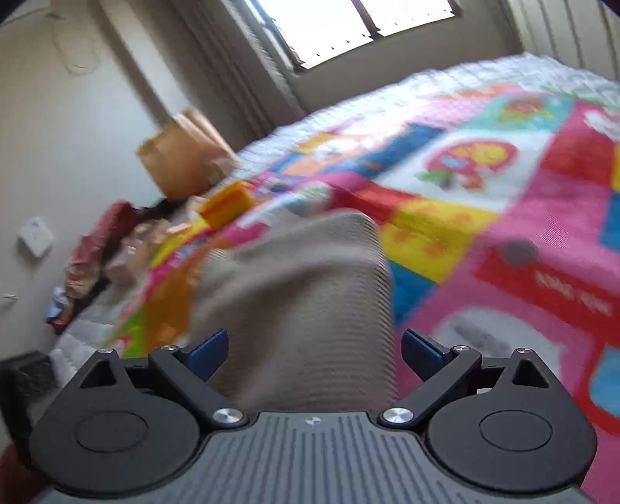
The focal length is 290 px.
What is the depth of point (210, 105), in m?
1.99
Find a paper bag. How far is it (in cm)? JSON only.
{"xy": [182, 159], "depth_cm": 98.3}
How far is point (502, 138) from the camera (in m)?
0.31
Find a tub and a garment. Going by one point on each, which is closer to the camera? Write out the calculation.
Tub: at (227, 204), depth ≈ 55.3 cm
Garment: at (302, 291), depth ≈ 16.4 cm
Comparison: 16.4 < 55.3
Closer to the camera: garment
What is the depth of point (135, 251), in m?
0.66
